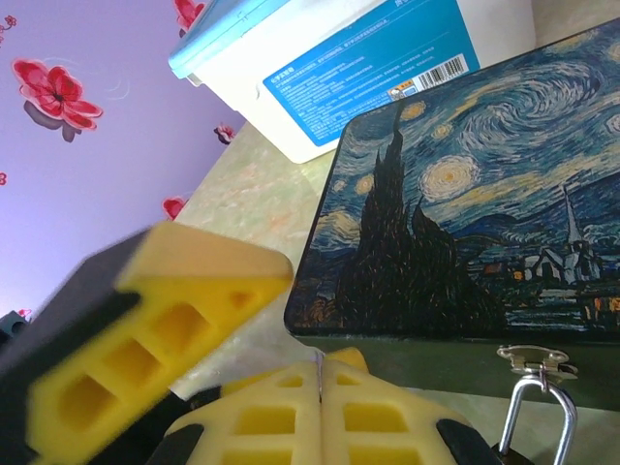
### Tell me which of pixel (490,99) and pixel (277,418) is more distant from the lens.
pixel (490,99)

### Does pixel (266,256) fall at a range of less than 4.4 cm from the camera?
no

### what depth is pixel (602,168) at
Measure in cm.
15.3 cm

